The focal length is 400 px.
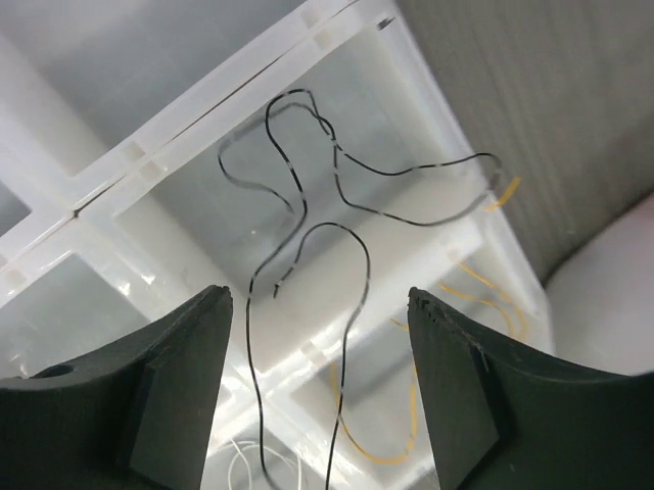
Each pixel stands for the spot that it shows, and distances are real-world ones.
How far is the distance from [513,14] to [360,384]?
0.280 metres

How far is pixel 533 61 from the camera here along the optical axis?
0.269 m

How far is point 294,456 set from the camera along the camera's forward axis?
232 millimetres

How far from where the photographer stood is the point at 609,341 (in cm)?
25.2

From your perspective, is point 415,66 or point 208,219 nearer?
point 415,66

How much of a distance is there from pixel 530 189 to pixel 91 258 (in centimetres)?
28.7

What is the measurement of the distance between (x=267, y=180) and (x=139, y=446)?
19.2 centimetres

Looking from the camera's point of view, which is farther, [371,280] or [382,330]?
[382,330]

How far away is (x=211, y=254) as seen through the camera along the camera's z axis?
0.257m

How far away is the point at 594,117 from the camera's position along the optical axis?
11.54 inches

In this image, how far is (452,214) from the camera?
212 mm

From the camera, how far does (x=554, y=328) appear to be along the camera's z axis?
0.300 metres

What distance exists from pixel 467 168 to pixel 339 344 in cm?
12.4

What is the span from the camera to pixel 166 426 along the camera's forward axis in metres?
0.088

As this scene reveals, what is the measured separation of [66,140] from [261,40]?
95 mm

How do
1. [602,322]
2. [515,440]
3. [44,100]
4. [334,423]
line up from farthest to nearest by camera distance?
[602,322] > [334,423] > [44,100] > [515,440]

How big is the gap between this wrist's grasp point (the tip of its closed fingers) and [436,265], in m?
0.083

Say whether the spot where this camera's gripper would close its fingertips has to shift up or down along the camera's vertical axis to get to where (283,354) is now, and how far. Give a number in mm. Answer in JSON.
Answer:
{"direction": "down", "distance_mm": 36}

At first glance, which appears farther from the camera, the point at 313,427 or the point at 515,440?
the point at 313,427

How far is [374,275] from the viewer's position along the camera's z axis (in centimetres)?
21.0

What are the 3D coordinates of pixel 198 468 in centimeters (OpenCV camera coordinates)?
(-3.6, 6.1, 11.0)

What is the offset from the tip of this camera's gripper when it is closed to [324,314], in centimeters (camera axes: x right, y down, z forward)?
(0.1, 1.7, 5.7)

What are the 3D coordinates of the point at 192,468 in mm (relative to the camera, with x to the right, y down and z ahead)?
(-36, 59, 105)

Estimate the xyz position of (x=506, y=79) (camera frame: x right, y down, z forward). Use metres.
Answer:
(0.120, -0.114, 0.268)

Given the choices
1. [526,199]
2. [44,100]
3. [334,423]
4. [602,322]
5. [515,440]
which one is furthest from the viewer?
[526,199]

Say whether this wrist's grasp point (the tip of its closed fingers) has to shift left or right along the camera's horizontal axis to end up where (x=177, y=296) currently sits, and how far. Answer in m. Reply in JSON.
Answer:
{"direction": "left", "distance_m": 0.064}

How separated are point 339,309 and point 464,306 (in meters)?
0.139
